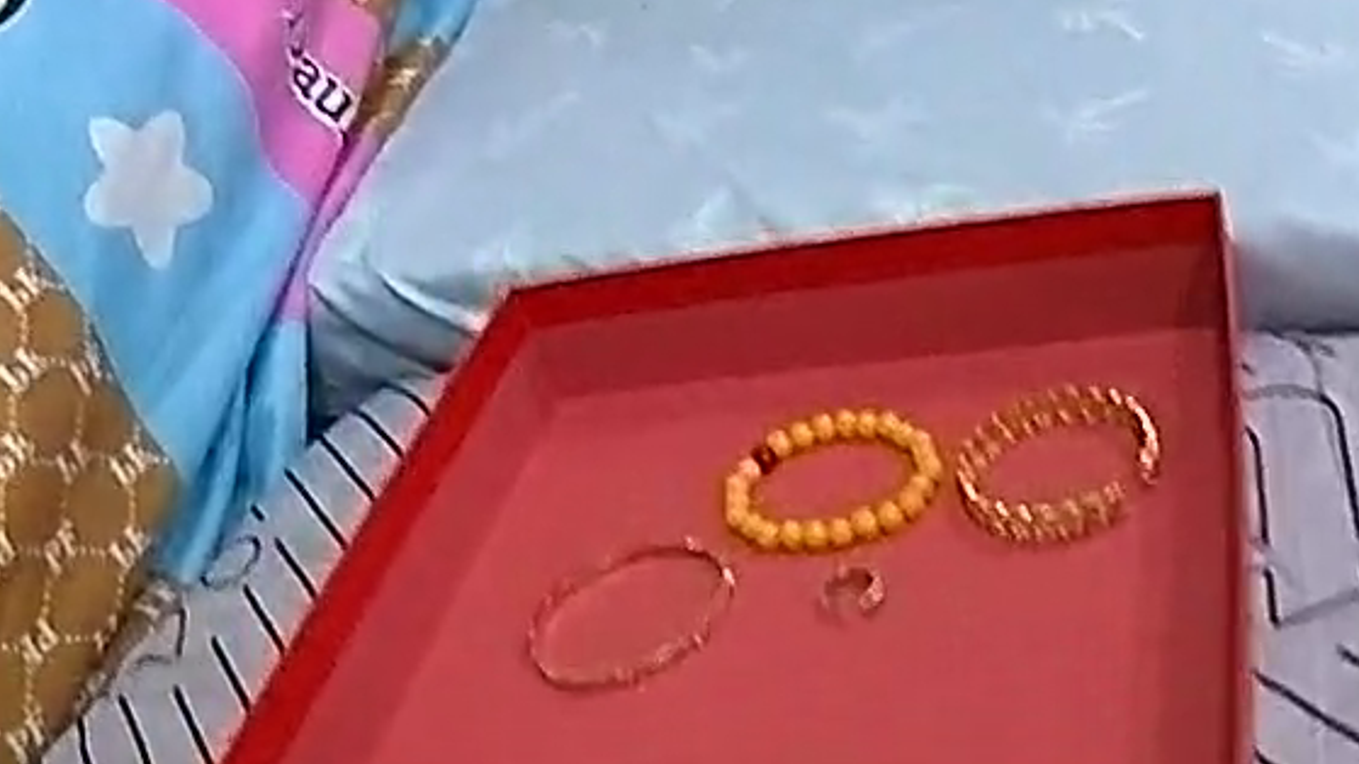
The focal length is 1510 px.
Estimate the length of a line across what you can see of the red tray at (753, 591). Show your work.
Actual span ≈ 24.8 cm
Edges: (319, 596), (1250, 586)
Apparent span = sqrt((1250 - 319)^2 + (596 - 586)^2) = 931 px
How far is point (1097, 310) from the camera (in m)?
0.444
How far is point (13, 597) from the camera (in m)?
0.477
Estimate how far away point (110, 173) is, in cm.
52.9
